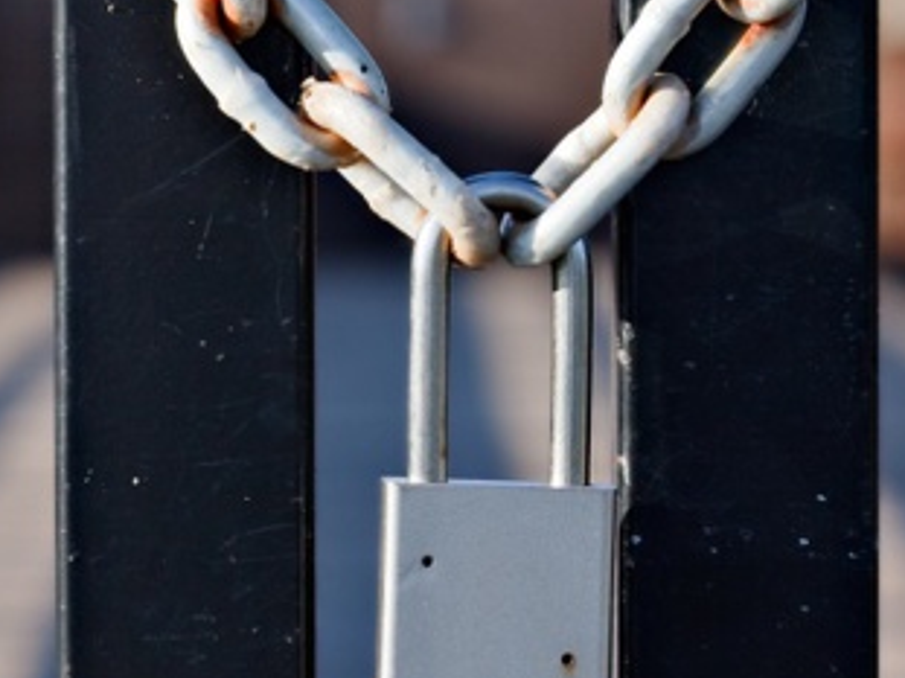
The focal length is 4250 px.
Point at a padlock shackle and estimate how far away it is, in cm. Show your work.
Location: (437, 339)
Endpoints: (443, 481), (504, 173)
Apparent size = √((504 - 443)² + (481 - 173)²) = 314 px
Actual size ≈ 6.3 cm
Distance = focal length × actual size / apparent size = 4250 × 6.3 / 314 = 85.3 cm
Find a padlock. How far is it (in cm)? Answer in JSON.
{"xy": [496, 545], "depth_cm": 84.0}
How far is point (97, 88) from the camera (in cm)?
87.0
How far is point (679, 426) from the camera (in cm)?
87.7
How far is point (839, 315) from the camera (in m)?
0.878
